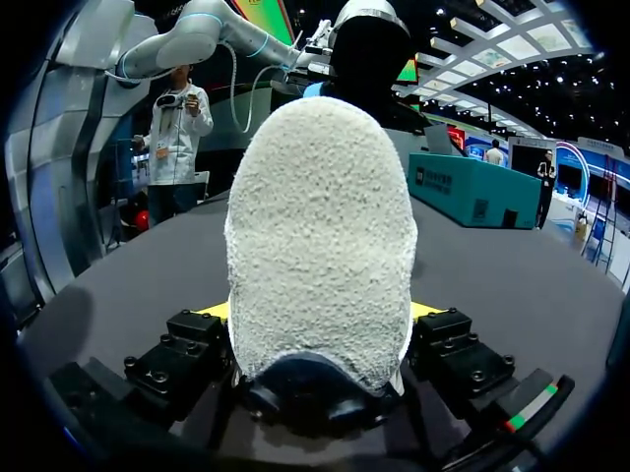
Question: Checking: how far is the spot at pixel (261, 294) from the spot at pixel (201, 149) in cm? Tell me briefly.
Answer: It's about 308 centimetres.

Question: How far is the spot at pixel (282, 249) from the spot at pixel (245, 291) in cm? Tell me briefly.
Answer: That's roughly 2 centimetres.

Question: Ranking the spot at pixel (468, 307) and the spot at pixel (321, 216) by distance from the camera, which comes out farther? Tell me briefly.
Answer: It's the spot at pixel (468, 307).

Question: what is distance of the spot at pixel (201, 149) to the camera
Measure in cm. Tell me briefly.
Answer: Approximately 245 centimetres.

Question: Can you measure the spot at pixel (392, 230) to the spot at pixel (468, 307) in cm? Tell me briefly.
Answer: They're about 16 centimetres apart.

